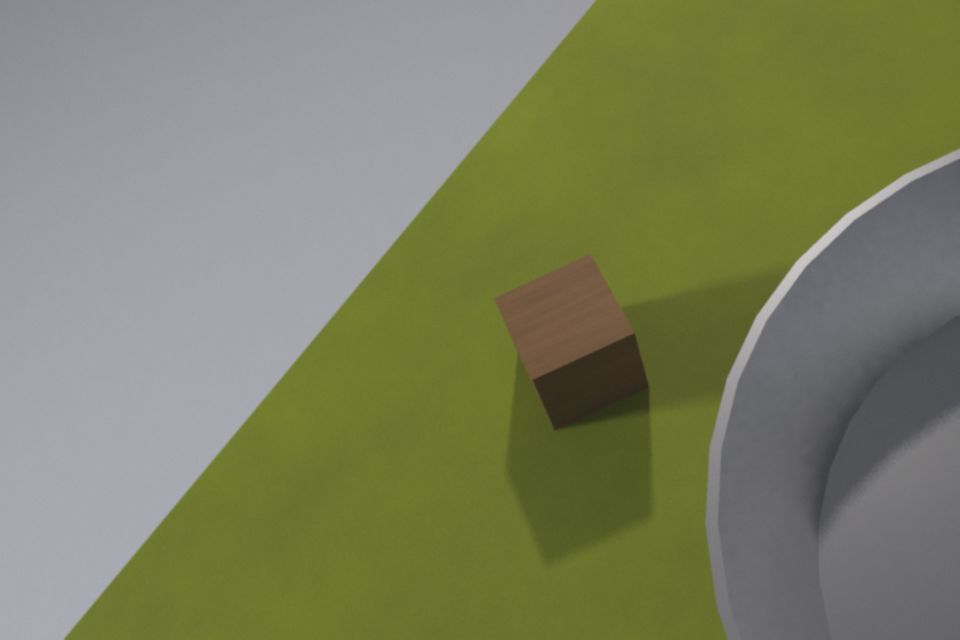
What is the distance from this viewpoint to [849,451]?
0.325 meters

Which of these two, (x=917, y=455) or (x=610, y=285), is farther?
(x=610, y=285)

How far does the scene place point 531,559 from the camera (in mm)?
336

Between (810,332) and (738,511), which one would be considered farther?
(810,332)

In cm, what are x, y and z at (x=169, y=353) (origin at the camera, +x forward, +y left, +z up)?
(137.2, 37.8, -4.1)

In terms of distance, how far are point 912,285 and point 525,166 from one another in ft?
0.490

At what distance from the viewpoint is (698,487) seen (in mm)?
335

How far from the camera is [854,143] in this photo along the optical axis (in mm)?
388

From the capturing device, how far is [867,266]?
323 millimetres

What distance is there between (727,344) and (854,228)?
5.9 centimetres

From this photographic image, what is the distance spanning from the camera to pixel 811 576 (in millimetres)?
305

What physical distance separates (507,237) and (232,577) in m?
0.150

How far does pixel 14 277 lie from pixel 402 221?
54.7 cm

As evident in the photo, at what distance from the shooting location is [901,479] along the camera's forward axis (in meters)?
0.317

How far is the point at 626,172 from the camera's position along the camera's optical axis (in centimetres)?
40.6

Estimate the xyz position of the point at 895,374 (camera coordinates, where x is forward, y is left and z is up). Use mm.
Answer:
(334, -123, -16)

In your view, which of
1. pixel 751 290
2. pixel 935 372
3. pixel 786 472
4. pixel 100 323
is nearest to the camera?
pixel 786 472

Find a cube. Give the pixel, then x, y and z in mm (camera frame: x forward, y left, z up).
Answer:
(573, 341), at (334, -28, -6)
